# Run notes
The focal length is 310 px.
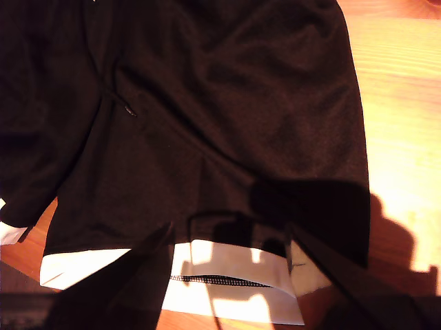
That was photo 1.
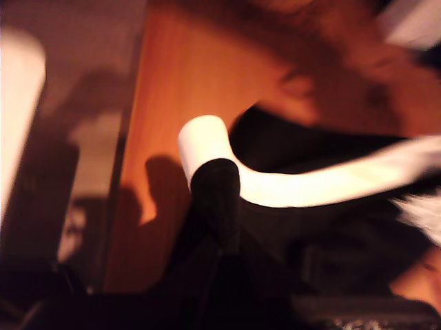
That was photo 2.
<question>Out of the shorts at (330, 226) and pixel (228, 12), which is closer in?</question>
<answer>the shorts at (330, 226)</answer>
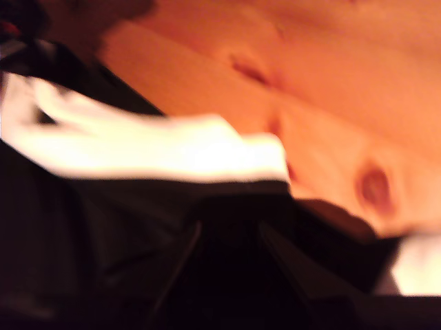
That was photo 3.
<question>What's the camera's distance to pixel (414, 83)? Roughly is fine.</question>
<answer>19 centimeters</answer>
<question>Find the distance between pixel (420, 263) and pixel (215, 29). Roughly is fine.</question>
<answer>23 centimeters</answer>
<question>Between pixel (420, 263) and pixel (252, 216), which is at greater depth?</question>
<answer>pixel (252, 216)</answer>
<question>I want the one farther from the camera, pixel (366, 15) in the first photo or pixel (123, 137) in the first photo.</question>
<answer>pixel (123, 137) in the first photo</answer>
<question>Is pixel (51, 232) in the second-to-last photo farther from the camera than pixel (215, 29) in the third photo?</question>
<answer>no</answer>
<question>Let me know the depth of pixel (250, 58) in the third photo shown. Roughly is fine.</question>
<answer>24 centimeters</answer>
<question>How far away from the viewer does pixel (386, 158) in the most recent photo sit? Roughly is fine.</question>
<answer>18 centimeters</answer>
